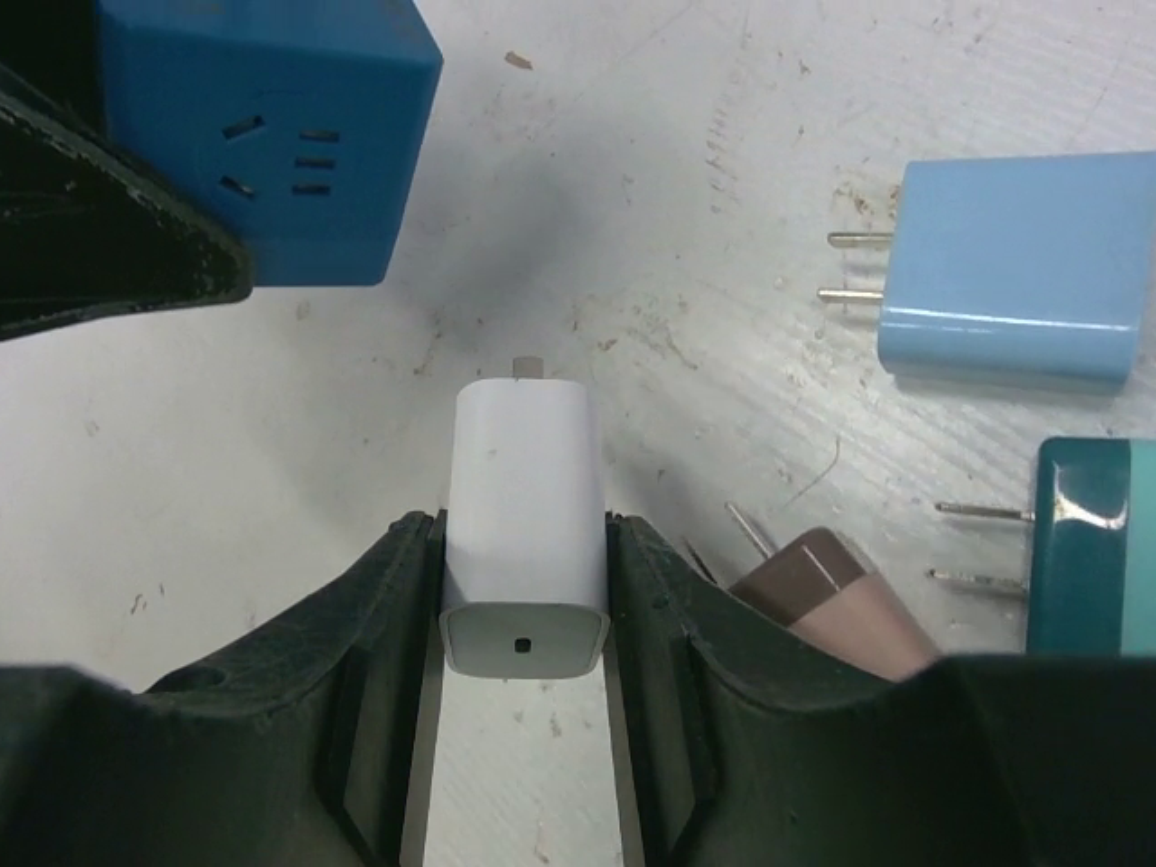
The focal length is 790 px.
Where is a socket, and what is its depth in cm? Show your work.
Location: (284, 127)
Endpoints: (118, 143), (421, 143)
Span in pixels = 421 - 118 = 303 px
Physical span ≈ 5.6 cm
Depth = focal length * physical span / span in pixels = 790 * 5.6 / 303 = 14.6 cm
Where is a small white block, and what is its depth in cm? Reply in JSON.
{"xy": [524, 488], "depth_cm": 12.7}
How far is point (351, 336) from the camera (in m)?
0.261
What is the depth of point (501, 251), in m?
0.235
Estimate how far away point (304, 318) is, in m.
0.274
